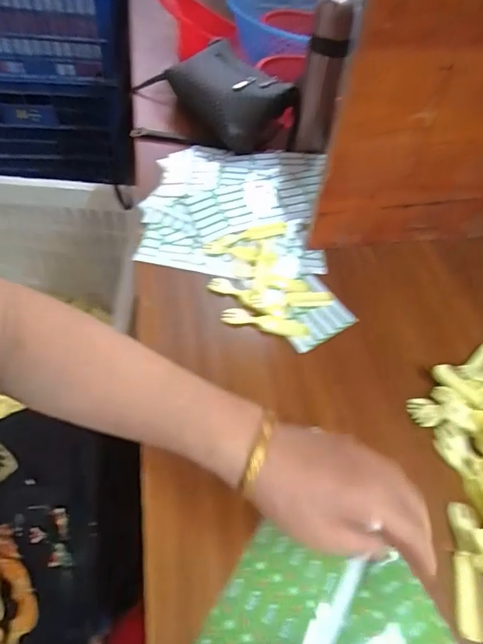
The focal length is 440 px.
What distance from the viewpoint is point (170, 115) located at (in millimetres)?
849

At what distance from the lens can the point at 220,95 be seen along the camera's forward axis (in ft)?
2.373

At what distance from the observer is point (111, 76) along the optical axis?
4.591ft

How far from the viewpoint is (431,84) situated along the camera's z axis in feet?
1.476

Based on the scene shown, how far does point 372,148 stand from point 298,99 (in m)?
0.262

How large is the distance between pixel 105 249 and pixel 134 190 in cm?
20.3

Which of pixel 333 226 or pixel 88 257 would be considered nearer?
pixel 333 226

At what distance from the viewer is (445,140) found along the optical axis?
1.717 feet

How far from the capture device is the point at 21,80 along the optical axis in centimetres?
137.5

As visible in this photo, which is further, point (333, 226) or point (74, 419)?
point (333, 226)

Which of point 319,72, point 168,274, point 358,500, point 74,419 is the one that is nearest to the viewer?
point 358,500

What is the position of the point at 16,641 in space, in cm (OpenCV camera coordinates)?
(-16.2, 22.7, 34.9)

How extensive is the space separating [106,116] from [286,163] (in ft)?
3.438

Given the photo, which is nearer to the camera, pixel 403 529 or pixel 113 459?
pixel 403 529

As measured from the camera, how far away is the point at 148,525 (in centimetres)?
41.2

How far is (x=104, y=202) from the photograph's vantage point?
99.8cm

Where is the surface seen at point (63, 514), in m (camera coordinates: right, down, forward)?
(-0.189, 0.202, 0.501)

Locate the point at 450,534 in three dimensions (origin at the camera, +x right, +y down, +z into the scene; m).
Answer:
(0.198, 0.198, 0.435)

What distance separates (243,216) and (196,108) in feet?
1.011

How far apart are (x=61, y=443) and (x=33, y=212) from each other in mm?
620

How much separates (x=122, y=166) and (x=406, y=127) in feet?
4.335

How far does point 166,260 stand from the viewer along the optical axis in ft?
1.932

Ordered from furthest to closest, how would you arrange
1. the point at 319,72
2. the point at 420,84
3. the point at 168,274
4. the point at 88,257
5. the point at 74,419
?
the point at 88,257
the point at 319,72
the point at 168,274
the point at 420,84
the point at 74,419
